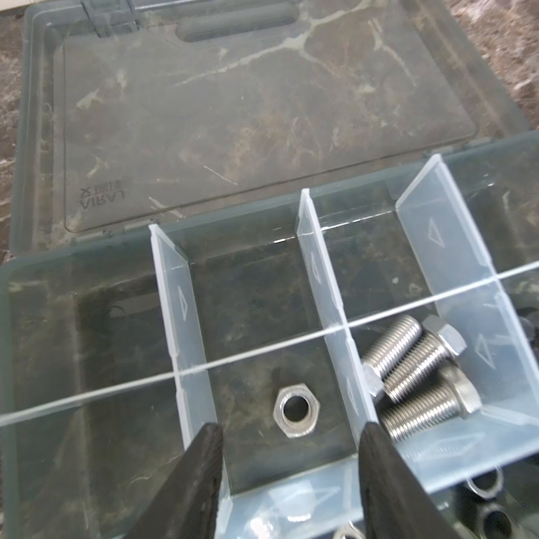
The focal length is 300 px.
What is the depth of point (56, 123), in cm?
21.4
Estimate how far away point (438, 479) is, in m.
0.12
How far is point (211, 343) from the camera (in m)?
0.18
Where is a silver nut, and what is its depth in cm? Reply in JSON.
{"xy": [298, 407], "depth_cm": 17.0}
